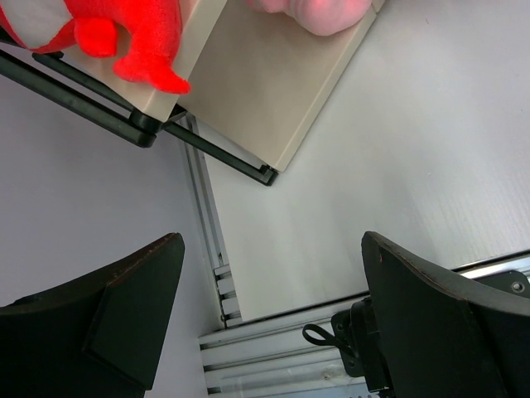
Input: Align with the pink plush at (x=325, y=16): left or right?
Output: Should be right.
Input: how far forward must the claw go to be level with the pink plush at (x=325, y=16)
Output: I'd say 28 centimetres.
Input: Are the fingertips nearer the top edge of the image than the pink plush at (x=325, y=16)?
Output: No.
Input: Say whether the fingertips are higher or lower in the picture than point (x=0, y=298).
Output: The fingertips are higher in the picture.
